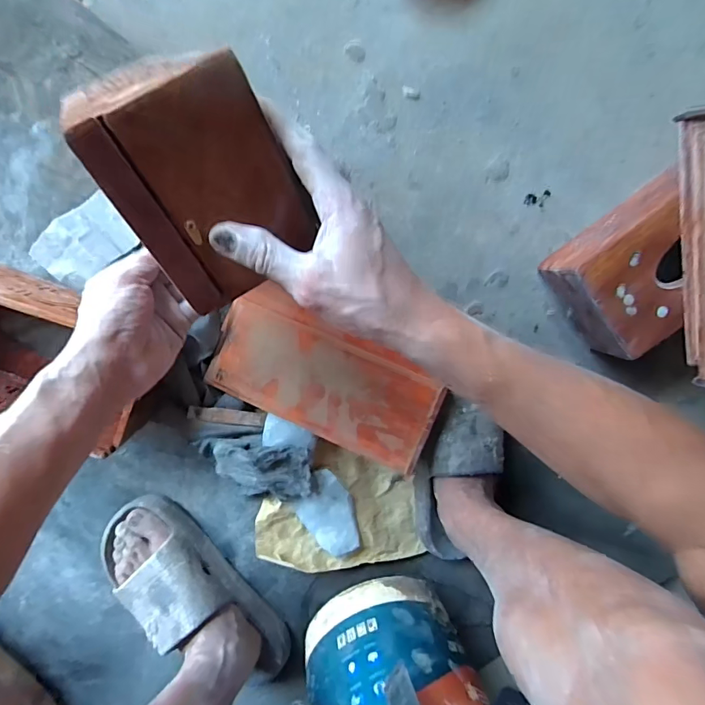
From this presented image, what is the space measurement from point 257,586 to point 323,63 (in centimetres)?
63.1

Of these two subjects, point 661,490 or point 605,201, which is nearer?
point 661,490

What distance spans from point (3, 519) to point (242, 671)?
37.3 centimetres

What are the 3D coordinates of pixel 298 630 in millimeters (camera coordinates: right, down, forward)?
(-68, 354, 599)

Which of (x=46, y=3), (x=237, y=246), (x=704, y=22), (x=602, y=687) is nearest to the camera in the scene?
(x=602, y=687)

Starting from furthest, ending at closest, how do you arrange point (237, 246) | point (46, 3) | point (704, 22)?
point (704, 22), point (46, 3), point (237, 246)

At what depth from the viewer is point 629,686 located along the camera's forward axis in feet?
0.592

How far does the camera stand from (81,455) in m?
0.302

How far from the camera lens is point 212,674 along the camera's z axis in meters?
0.467

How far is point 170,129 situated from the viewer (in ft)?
0.738

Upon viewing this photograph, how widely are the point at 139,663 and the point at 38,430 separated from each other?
479 mm

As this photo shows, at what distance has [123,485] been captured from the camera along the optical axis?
556 millimetres

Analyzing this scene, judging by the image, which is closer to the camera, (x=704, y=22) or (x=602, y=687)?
(x=602, y=687)

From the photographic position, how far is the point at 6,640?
58.4cm

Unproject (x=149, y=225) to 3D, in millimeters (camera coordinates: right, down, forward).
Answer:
(-111, -70, 241)

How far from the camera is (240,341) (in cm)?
50.6

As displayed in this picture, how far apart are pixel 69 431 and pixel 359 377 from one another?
272 millimetres

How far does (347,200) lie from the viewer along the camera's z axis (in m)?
0.253

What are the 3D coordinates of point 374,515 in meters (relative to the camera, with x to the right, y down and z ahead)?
(0.028, 0.200, 0.570)

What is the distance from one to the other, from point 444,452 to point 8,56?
1.986ft

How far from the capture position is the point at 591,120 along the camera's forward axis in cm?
49.9

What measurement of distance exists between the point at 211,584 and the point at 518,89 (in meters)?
0.678

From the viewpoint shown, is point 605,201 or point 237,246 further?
point 605,201
